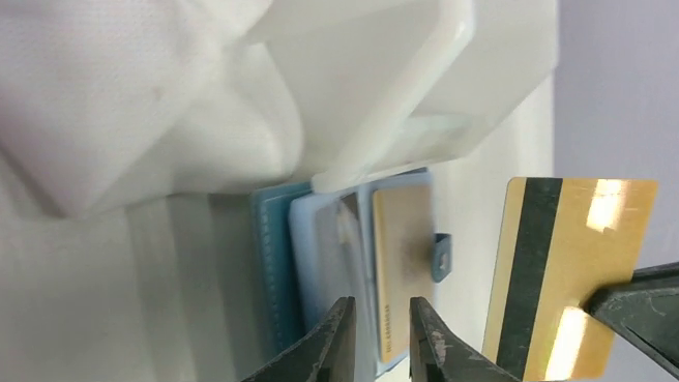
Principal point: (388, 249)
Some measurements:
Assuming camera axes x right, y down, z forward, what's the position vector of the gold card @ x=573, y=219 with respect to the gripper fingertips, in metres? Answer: (0.065, -0.029, 0.003)
